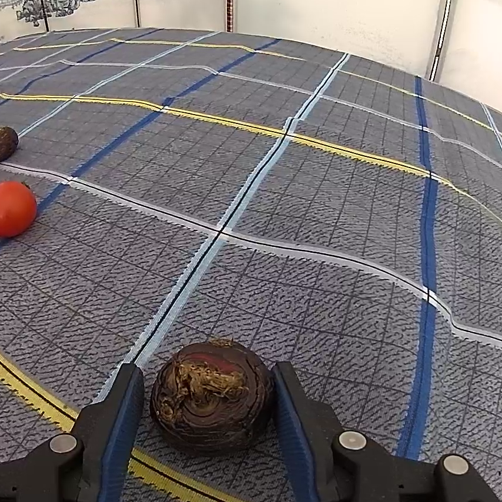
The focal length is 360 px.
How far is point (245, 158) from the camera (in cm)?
21.8
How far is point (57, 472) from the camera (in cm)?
6.3
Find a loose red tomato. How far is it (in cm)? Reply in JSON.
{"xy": [9, 207], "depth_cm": 16.5}
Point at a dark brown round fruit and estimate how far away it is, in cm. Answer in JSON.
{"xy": [212, 404], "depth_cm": 9.8}
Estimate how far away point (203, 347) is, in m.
0.110
